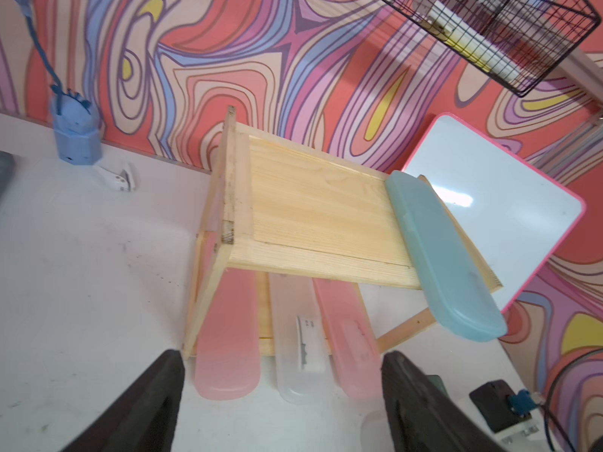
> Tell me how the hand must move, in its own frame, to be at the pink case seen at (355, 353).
Right by 103 mm; down by 242 mm; forward by 188 mm.
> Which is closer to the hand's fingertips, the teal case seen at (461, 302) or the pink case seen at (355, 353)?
The teal case.
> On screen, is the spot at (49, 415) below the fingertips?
Yes.
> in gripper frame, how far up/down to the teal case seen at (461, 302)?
Down by 72 mm.
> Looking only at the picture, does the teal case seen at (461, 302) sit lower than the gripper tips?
No.
